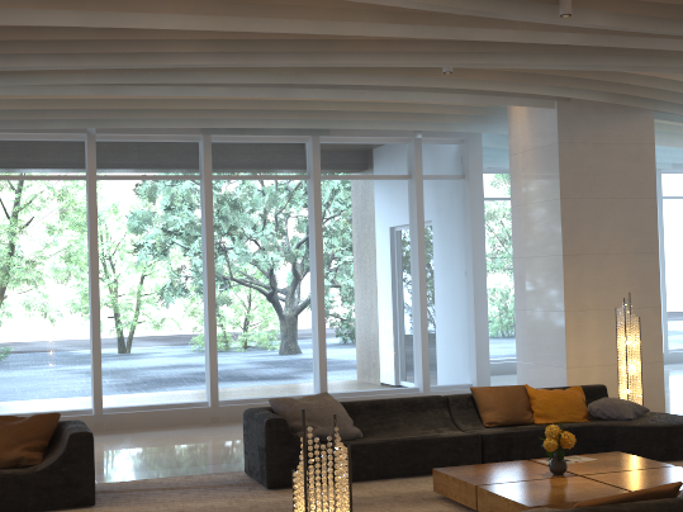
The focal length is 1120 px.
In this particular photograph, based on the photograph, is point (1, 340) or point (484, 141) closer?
point (1, 340)

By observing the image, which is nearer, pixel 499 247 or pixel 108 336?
pixel 108 336

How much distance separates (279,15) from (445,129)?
6111mm

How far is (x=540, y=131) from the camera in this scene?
505 inches

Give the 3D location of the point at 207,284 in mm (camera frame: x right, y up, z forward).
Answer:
(-1626, -346, 13688)

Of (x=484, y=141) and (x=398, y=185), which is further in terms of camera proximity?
(x=484, y=141)

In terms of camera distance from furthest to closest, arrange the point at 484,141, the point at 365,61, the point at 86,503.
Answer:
the point at 484,141 > the point at 365,61 > the point at 86,503

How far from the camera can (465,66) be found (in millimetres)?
9824

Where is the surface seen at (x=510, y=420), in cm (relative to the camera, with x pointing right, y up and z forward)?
(151, -147, 1002)

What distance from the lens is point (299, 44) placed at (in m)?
9.35

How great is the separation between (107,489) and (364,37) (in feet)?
14.1

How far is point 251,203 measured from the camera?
14104 millimetres

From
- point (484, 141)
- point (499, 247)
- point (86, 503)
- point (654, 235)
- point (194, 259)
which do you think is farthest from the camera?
point (499, 247)

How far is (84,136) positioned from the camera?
13.5m

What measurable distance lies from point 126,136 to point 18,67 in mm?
4190

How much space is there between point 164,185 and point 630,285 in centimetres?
568

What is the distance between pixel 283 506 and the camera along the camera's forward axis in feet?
27.3

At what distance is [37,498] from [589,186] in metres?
7.00

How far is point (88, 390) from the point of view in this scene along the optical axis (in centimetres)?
1344

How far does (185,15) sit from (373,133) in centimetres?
647

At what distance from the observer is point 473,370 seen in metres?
14.8

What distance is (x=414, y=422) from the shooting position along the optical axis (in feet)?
32.8

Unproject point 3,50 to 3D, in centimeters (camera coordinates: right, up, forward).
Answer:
(-272, 166, 912)
